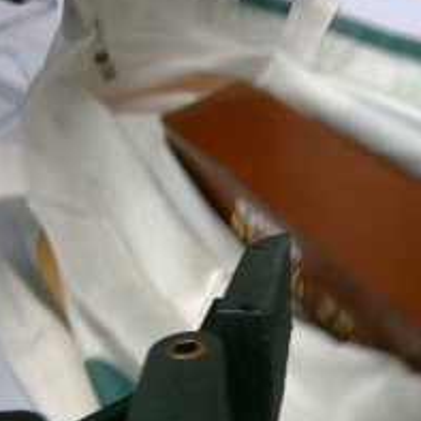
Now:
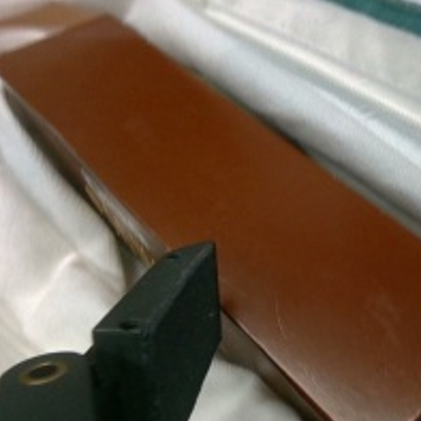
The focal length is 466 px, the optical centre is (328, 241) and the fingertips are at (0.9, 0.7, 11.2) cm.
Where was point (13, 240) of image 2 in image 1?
[178, 257]
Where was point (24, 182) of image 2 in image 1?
[183, 213]
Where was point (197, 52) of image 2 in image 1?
[325, 107]
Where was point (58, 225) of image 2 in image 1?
[208, 246]
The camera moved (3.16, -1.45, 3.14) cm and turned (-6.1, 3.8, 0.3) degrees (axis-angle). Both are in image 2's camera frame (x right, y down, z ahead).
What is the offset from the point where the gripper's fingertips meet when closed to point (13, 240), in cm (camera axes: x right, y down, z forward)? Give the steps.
Same point in image 1: (178, 257)
Lens distortion: small
Without the rotation = (178, 257) rotated by (6.1, -3.8, -0.3) degrees = (143, 208)
Shift in x = 143 − 13 = 130 px
Pixels from centre = 143 − 328 = -185 px
Depth = (focal length × move right − pixels from centre × move ahead) / shift = (466 × 3.16 − (-185) × 3.14) / 130 = (1472.56 − (-580.9)) / 130 = 2053.46 / 130 = 15.8 cm
Right of the camera = (x − centre x) × depth / focal length = (13 − 328) × 15.8 / 466 = -10.7 cm
Down from the camera = (y − centre y) × depth / focal length = (240 − 241) × 15.8 / 466 = 0.0 cm
From the fingertips = (right, down, depth) − fingertips = (-10.7, 0.0, 15.8) − (0.9, 0.7, 11.2) = (-11.6, -0.7, 4.6) cm
Between the fingers? no
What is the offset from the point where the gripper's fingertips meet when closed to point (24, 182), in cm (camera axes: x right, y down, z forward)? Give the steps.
Same point in image 1: (183, 213)
Lens distortion: small
Without the rotation = (183, 213) rotated by (6.1, -3.8, -0.3) degrees = (146, 162)
Shift in x = 146 − 24 = 122 px
Pixels from centre = 146 − 328 = -182 px
Depth = (focal length × move right − pixels from centre × move ahead) / shift = (466 × 3.16 − (-182) × 3.14) / 122 = (1472.56 − (-571.48)) / 122 = 2044.04 / 122 = 16.8 cm
Right of the camera = (x − centre x) × depth / focal length = (24 − 328) × 16.8 / 466 = -11.0 cm
Down from the camera = (y − centre y) × depth / focal length = (182 − 241) × 16.8 / 466 = -2.1 cm
From the fingertips = (right, down, depth) − fingertips = (-11.0, -2.1, 16.8) − (0.9, 0.7, 11.2) = (-11.9, -2.8, 5.6) cm
Between the fingers? no
